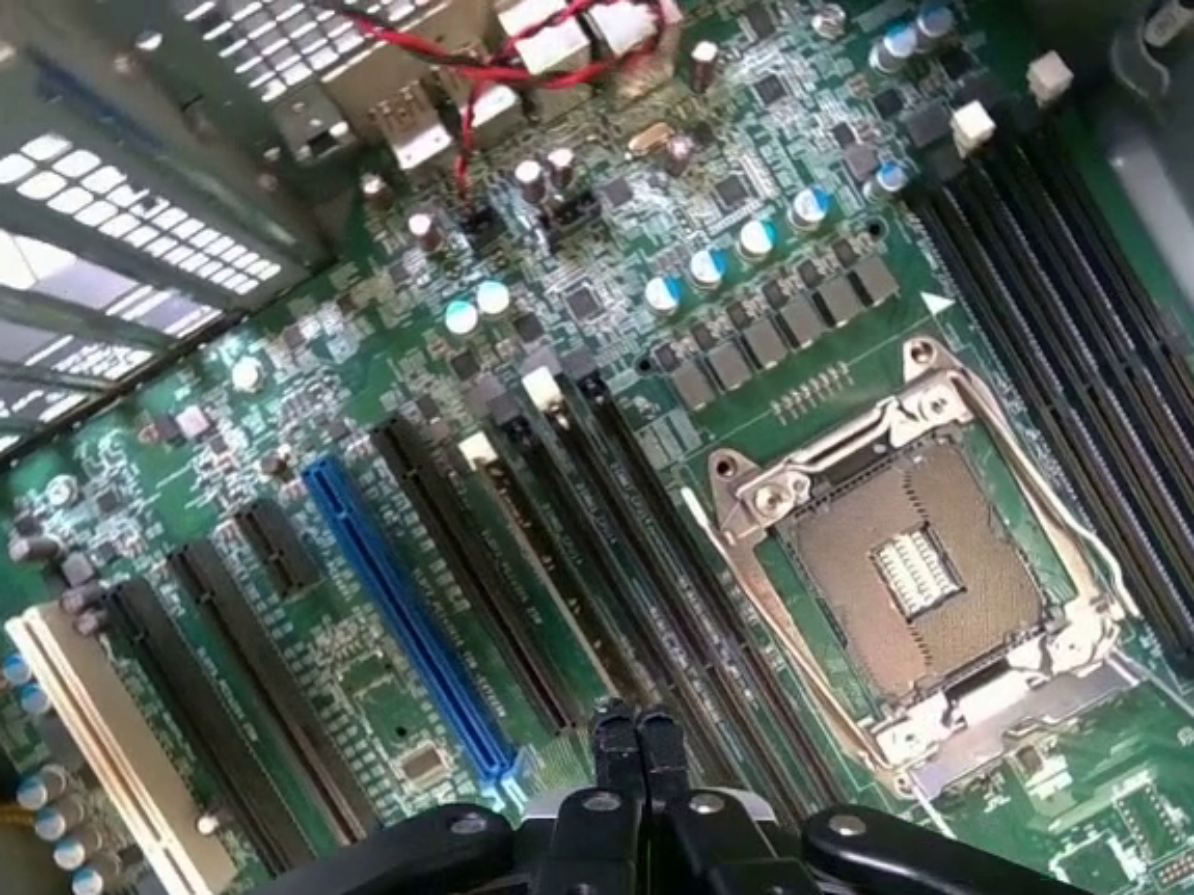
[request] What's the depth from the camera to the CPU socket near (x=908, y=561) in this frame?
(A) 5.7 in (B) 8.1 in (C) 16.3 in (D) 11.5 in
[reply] (B) 8.1 in
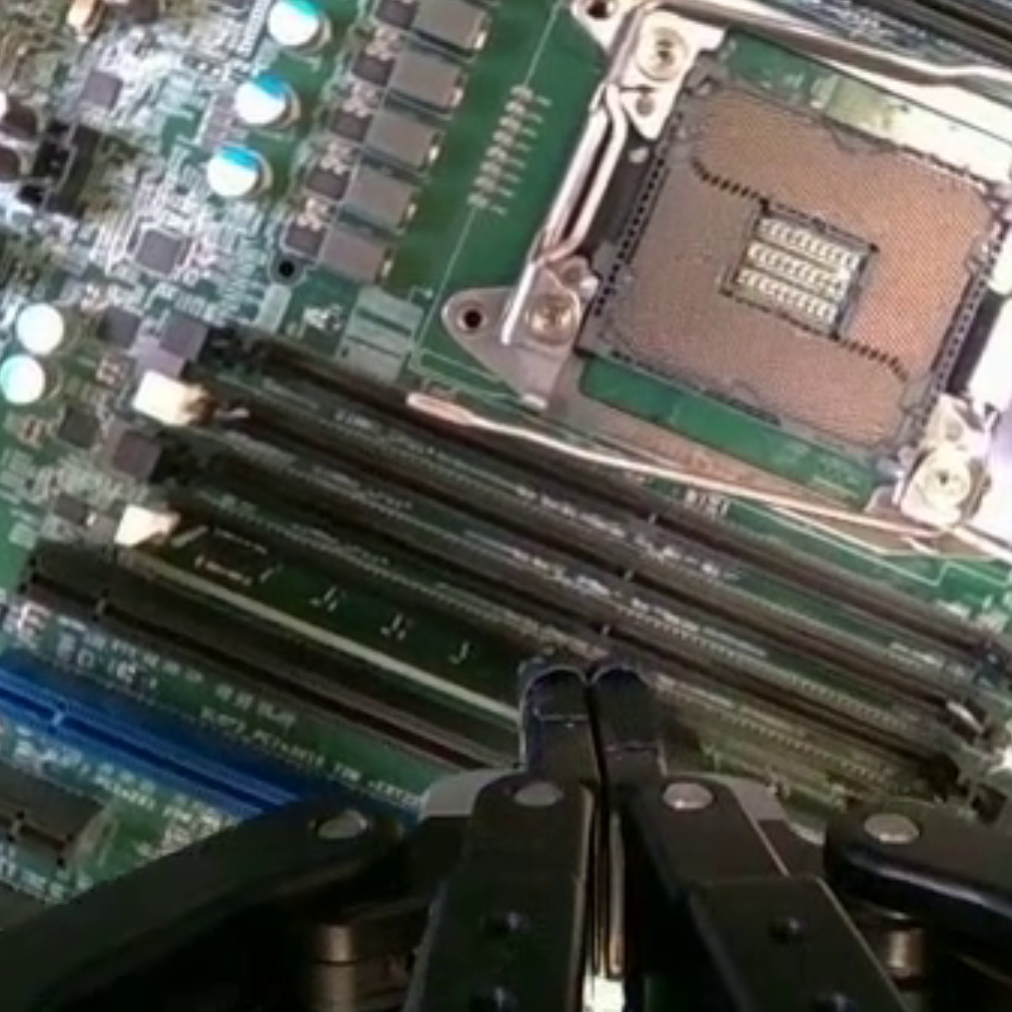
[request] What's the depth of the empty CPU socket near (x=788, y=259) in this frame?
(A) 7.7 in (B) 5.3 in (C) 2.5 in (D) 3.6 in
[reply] (A) 7.7 in
